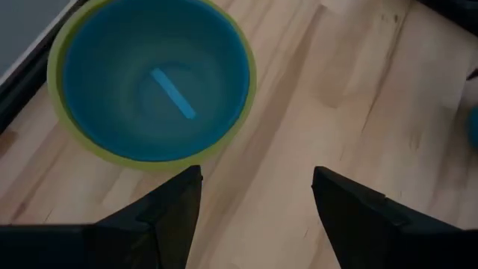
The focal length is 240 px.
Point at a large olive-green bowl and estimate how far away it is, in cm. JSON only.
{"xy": [239, 122], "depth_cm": 23.8}
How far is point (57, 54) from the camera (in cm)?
21.5
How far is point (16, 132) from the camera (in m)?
0.273
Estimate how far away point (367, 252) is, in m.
0.070
